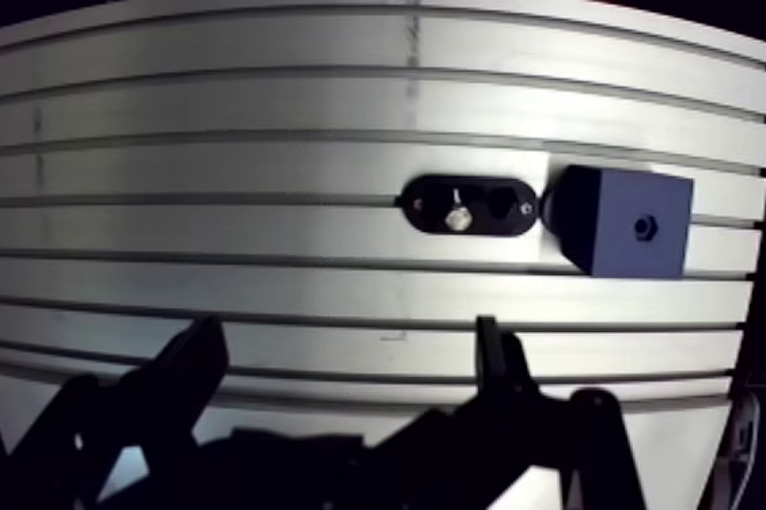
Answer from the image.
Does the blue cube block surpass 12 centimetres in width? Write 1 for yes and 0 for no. 0
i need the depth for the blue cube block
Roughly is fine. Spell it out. Thirty-four centimetres
